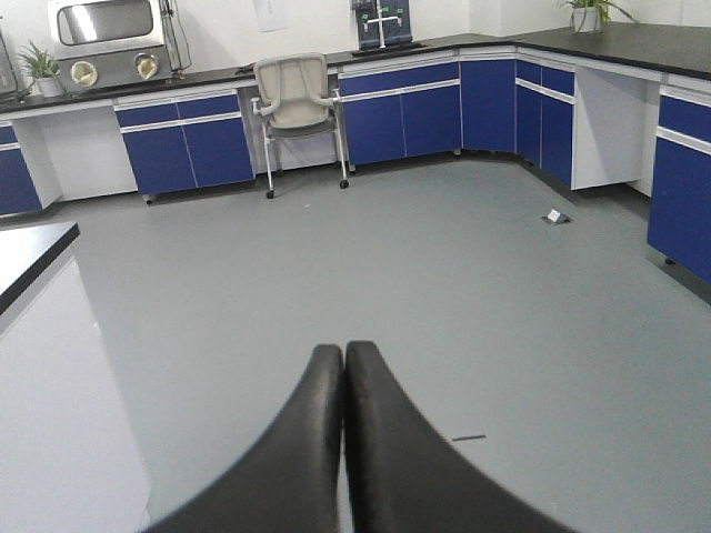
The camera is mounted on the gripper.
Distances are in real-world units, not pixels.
**Question:** Based on this photo, what's the distance between the spot at <119, 136> and the spot at <107, 222>?
**Answer:** about 0.70 metres

**Question:** What's the range from the camera to the spot at <296, 292>?
**Answer:** about 2.28 metres

**Question:** Say how far the spot at <404, 356> is from the spot at <366, 130>.
**Answer:** about 2.15 metres

**Question:** what is distance between the spot at <296, 292> and the spot at <578, 436>
**Answer:** about 1.22 metres

**Question:** how far away is the spot at <490, 136> from the camera in this shot
**Answer:** about 3.55 metres

**Question:** Tell me which of the spot at <107, 222> and the spot at <404, 356> is more distant from the lens.
**Answer:** the spot at <107, 222>

**Question:** Quick sanity check: the spot at <119, 136> more than 2 metres out from the camera?
**Answer:** yes

**Question:** Guess how far the spot at <366, 130> is from the lens.
**Answer:** about 3.61 metres

